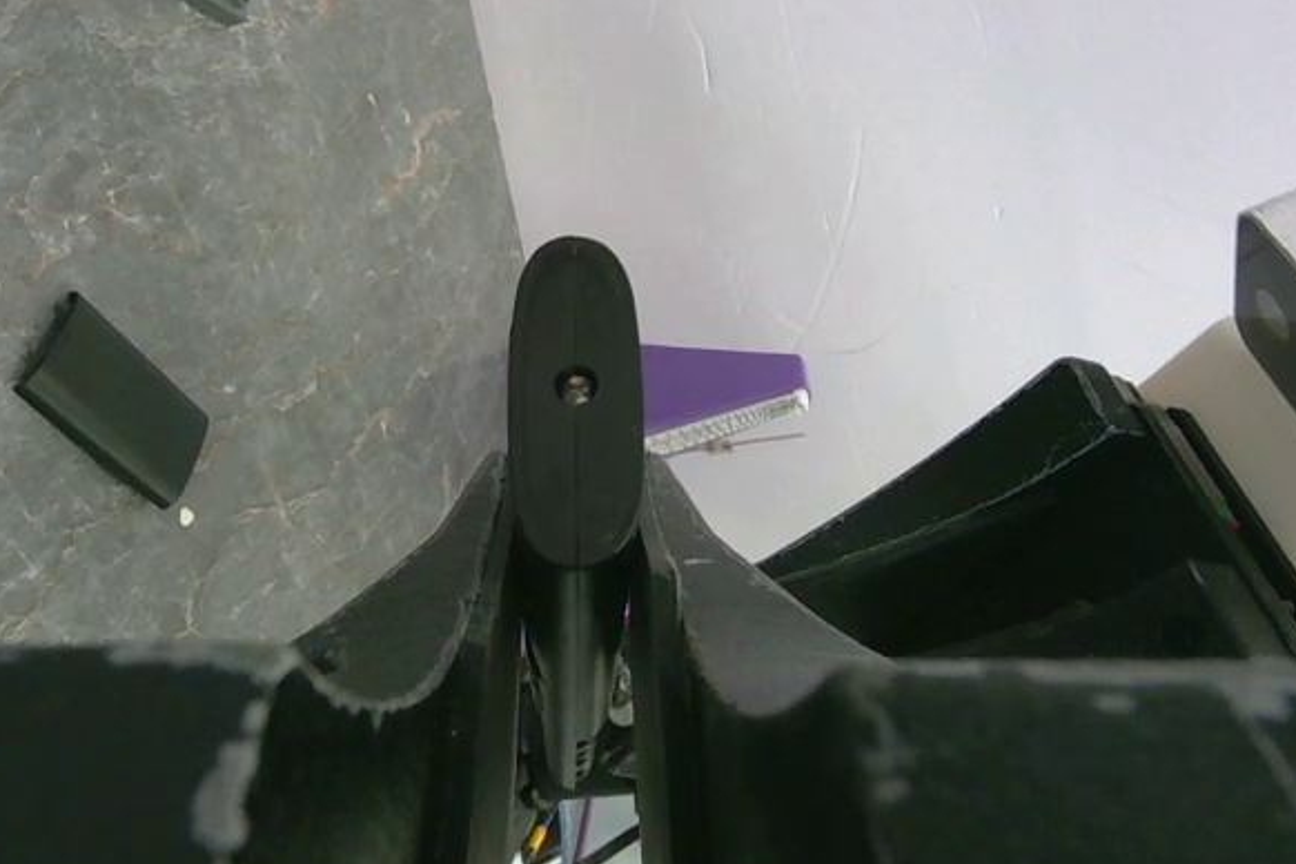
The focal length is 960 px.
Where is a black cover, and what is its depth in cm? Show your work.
Position in the image: (94, 386)
Opposite edges: (43, 340), (192, 464)
Size in pixels = √((192 - 43)² + (464 - 340)²) = 194 px
True size ≈ 6.1 cm
Distance from the camera = focal length × true size / size in pixels = 960 × 6.1 / 194 = 30.2 cm
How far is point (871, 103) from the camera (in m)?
0.761
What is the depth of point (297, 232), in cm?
42.6
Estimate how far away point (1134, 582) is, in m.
0.185
